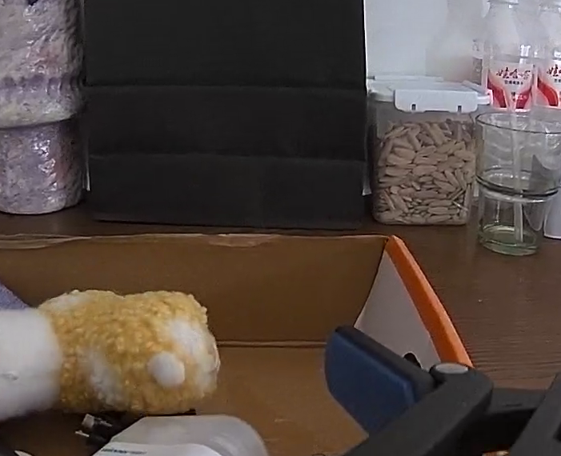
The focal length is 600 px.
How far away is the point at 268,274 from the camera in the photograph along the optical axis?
1.113 feet

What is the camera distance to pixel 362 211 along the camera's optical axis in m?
0.55

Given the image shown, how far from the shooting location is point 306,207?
54.8 centimetres

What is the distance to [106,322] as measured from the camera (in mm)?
245

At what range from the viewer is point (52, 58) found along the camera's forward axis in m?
0.52

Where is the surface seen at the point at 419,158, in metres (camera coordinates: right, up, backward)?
(0.129, 0.061, -0.534)

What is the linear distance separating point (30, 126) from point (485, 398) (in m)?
0.54

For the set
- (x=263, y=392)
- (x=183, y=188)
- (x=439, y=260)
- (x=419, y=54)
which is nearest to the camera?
(x=263, y=392)

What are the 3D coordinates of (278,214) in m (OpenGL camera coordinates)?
(-0.001, 0.013, -0.551)

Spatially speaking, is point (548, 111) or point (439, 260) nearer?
point (439, 260)

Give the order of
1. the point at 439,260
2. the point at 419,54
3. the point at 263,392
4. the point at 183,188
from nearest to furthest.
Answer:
the point at 263,392 → the point at 439,260 → the point at 183,188 → the point at 419,54

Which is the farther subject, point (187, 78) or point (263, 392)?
point (187, 78)

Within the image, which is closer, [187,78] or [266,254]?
[266,254]

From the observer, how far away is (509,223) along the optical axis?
49.9 centimetres

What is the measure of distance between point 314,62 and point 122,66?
0.17m

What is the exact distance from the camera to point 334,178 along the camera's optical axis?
1.759ft

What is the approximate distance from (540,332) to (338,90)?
0.26m

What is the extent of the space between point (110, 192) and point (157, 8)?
0.589ft

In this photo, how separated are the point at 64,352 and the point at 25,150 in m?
0.36

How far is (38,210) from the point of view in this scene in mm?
569

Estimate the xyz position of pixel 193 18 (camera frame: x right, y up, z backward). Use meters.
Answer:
(-0.073, 0.185, -0.501)

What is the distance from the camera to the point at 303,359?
345mm

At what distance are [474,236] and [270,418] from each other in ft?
1.04
